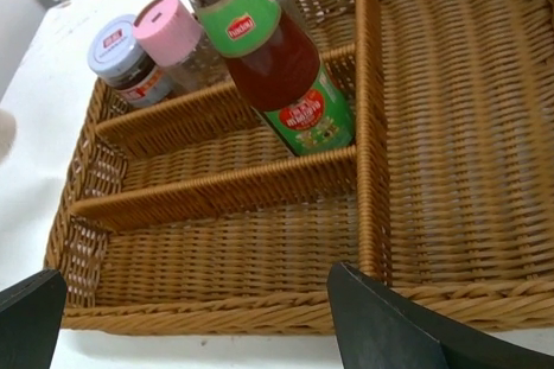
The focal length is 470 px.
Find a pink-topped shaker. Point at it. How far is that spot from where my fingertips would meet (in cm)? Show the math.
Where the fingertips would meet: at (195, 277), depth ≈ 14.9 cm
Pink-topped shaker: at (167, 31), depth ≈ 35.2 cm
Forward = object depth − fingertip depth = 35.2 − 14.9 = 20.3 cm
Right of the fingertips ≈ -2.8 cm
Down from the fingertips ≈ -15.9 cm
Distance = √(forward² + right² + down²) = √(20.3² + (-2.8)² + (-15.9)²) = 25.9 cm
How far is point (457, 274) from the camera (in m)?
0.266
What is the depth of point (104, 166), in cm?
45.4
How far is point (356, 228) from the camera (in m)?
0.315
